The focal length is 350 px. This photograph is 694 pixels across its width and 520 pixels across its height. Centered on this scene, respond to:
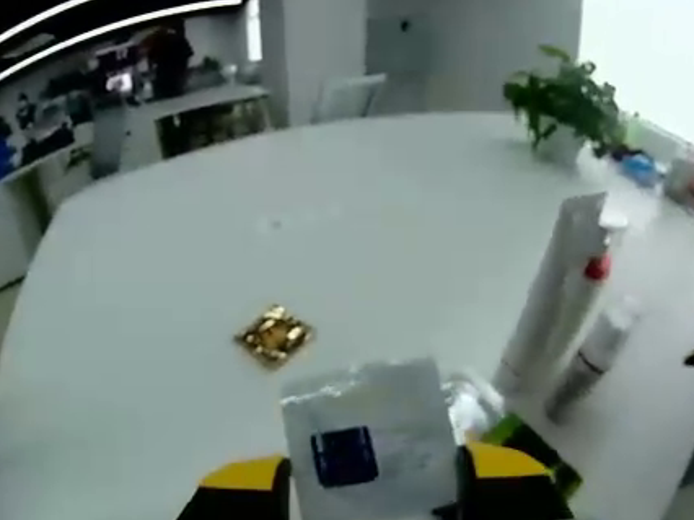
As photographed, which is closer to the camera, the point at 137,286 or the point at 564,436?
the point at 564,436

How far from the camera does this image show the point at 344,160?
2.519 feet

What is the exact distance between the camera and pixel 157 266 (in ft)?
1.48

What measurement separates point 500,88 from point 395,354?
2758 mm

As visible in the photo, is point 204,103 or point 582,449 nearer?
point 582,449

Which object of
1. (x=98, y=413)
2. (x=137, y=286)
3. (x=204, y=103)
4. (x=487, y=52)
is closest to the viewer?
(x=98, y=413)

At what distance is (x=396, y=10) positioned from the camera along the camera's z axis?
9.089 feet

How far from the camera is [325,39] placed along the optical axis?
2.46 meters

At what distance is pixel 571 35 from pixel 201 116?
3162 millimetres

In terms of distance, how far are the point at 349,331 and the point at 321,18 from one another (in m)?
2.86

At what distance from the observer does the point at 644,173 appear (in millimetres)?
801

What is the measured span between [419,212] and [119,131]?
1.79 metres

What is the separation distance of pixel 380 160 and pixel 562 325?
1.994 feet

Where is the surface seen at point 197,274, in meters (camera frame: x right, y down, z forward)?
(-0.198, 0.016, 0.430)

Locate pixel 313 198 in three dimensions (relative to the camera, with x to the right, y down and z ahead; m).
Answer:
(-0.059, -0.109, 0.603)

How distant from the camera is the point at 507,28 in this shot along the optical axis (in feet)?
6.64

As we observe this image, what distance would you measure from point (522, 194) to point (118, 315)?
2.375 feet

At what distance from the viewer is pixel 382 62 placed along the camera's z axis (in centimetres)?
322.1

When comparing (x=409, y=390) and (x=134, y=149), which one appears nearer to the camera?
(x=409, y=390)

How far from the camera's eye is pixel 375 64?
331.3cm

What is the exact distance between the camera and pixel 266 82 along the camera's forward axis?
108.39 inches

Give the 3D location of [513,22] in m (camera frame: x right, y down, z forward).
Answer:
(1.230, -1.848, 1.946)

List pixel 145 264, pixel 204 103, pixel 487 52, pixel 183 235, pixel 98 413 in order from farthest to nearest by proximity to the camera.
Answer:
1. pixel 487 52
2. pixel 204 103
3. pixel 183 235
4. pixel 145 264
5. pixel 98 413
